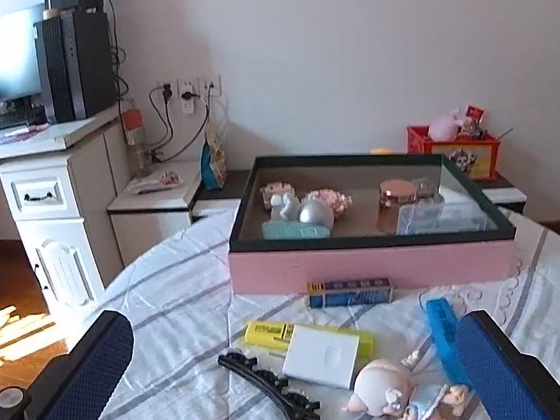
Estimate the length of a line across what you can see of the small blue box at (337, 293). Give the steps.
Physical size ≈ 7.8 cm
Edges: (307, 296), (391, 290)
Apparent size = √((391 - 307)² + (296 - 290)²) = 84 px
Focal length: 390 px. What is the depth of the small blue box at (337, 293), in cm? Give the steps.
Distance from the camera = focal length × physical size / apparent size = 390 × 7.8 / 84 = 36.2 cm
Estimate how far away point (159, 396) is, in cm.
25.1
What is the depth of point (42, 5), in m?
1.148
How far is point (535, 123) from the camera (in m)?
1.521
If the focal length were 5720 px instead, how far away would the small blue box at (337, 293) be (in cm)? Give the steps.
Distance from the camera = focal length × physical size / apparent size = 5720 × 7.8 / 84 = 531.1 cm
